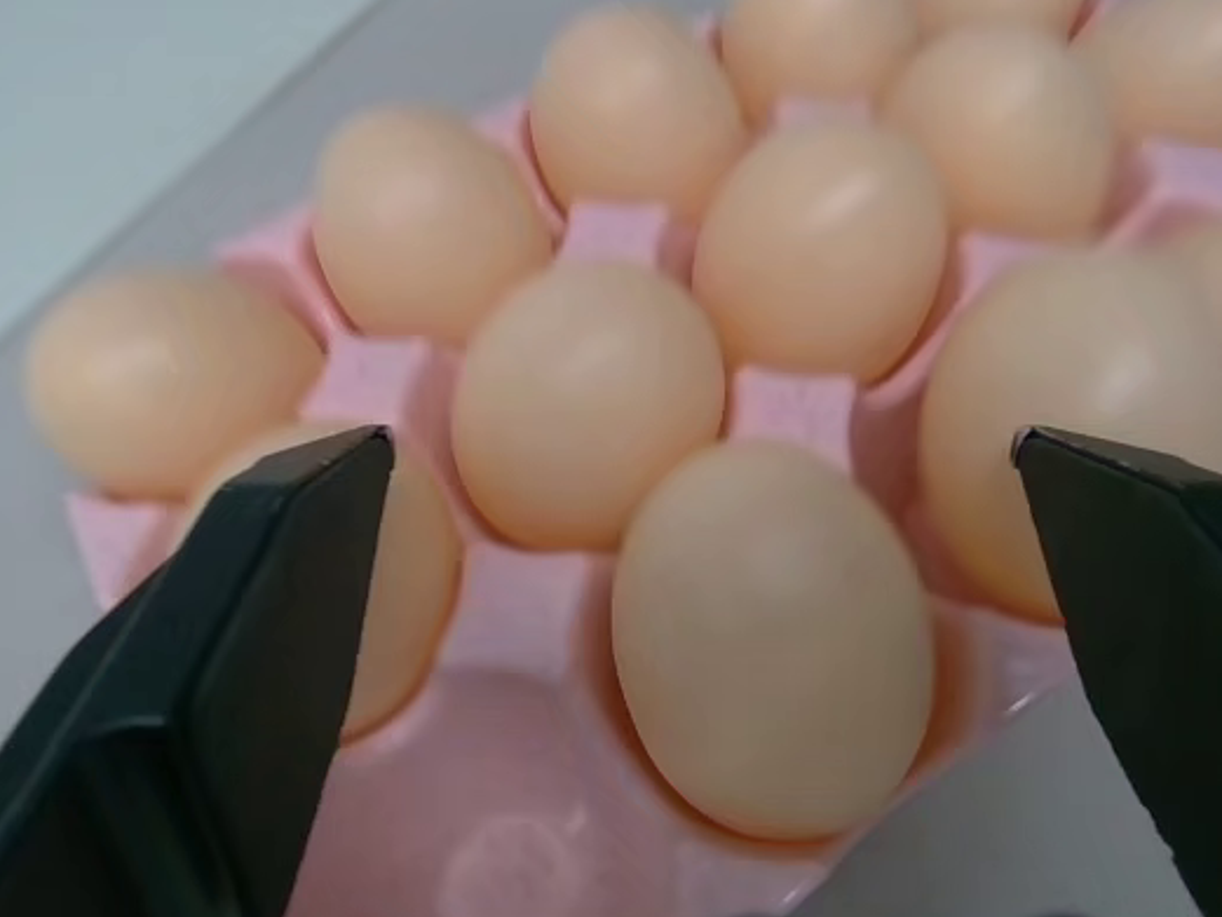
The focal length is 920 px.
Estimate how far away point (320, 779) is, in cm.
7.7
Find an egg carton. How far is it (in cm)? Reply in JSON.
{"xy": [505, 810], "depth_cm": 11.3}
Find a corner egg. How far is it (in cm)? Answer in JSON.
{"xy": [1098, 345], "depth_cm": 11.2}
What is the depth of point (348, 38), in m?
0.25
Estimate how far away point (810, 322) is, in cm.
13.0
